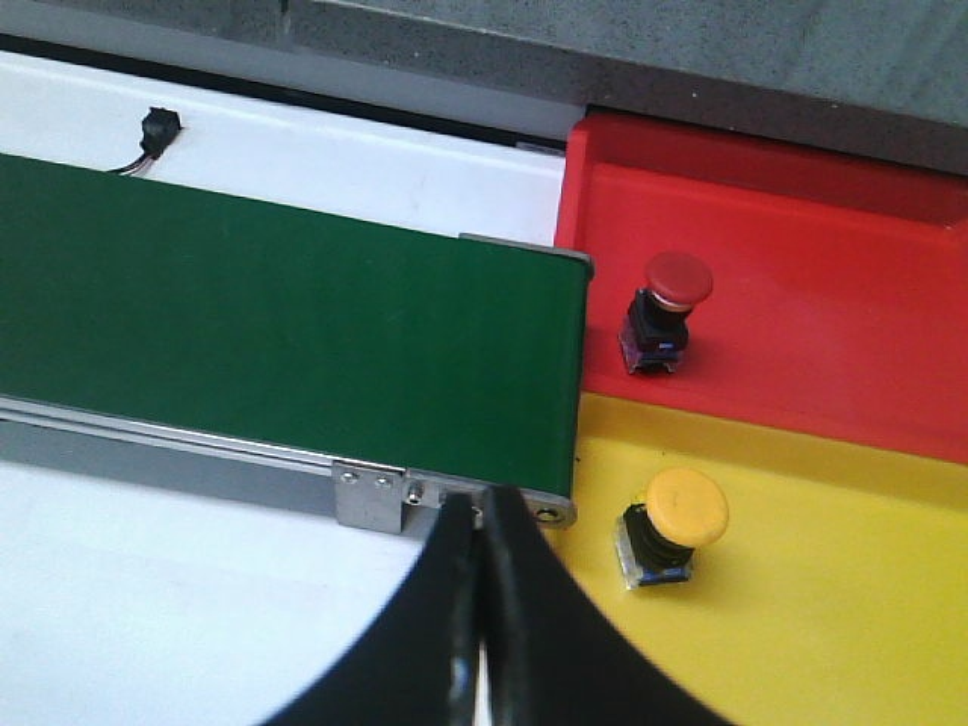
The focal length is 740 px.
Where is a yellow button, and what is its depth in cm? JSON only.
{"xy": [687, 510], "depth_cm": 33.3}
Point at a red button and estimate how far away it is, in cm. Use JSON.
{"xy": [681, 279], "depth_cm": 41.0}
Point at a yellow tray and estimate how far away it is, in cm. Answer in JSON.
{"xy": [822, 613], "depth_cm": 38.7}
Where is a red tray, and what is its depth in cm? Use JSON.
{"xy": [828, 331], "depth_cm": 50.0}
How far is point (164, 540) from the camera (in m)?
0.378
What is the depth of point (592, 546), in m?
0.399
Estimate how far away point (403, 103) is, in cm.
57.4
